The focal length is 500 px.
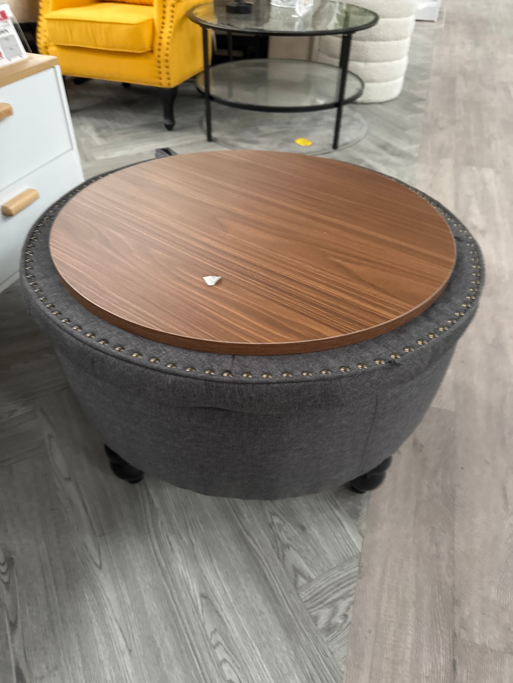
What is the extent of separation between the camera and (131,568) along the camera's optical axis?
932mm

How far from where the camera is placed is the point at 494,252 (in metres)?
1.82

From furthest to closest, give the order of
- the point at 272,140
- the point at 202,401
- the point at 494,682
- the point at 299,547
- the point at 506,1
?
1. the point at 506,1
2. the point at 272,140
3. the point at 299,547
4. the point at 494,682
5. the point at 202,401

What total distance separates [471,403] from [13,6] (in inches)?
111

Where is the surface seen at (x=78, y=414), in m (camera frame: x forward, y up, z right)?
(1.21, -0.18, -0.43)

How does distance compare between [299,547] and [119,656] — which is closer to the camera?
[119,656]

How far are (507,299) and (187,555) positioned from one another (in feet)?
4.18

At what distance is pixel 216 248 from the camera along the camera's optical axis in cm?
83

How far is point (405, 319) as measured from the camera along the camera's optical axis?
2.41ft

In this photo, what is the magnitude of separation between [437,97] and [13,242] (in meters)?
2.85

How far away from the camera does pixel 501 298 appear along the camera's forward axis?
162cm

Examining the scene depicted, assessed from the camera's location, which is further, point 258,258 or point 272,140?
point 272,140

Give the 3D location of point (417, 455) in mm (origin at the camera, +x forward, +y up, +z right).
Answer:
(1144, -263, 369)

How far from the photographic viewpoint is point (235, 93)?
2.48m

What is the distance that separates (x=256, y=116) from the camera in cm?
278

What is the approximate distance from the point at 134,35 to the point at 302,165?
1695 mm

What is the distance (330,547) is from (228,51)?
304 centimetres

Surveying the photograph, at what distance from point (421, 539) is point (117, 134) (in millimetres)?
2395

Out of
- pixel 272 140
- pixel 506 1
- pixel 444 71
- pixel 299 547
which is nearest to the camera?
pixel 299 547

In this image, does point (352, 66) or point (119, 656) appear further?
point (352, 66)

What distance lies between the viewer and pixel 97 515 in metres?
1.01

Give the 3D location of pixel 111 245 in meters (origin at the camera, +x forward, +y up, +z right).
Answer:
(0.84, 0.16, -0.24)

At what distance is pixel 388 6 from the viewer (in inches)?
104
